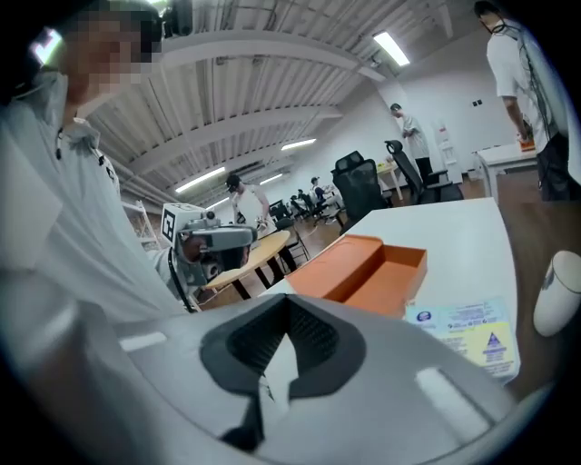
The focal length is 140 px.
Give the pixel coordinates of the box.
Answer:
(363, 268)

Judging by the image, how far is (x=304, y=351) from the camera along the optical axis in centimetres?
8.1

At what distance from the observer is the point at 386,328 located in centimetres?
5.2

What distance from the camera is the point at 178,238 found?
19.7 centimetres

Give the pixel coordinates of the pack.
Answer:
[467, 331]

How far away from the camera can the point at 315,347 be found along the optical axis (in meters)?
0.071

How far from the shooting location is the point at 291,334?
96 mm
